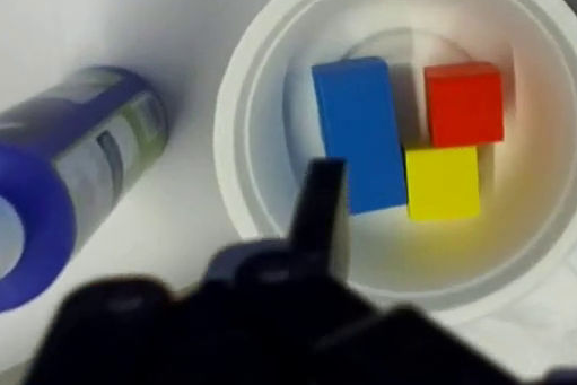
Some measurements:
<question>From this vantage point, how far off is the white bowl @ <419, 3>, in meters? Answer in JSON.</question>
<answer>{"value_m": 0.372}</answer>
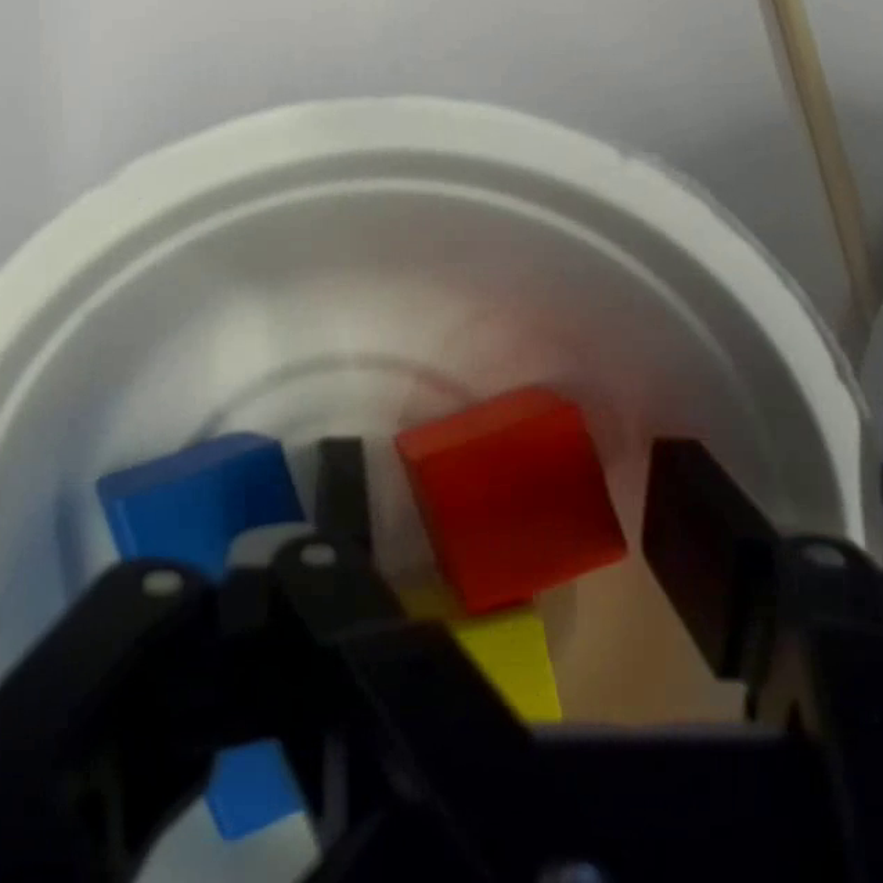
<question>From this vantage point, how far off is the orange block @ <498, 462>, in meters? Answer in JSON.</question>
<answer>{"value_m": 0.179}</answer>
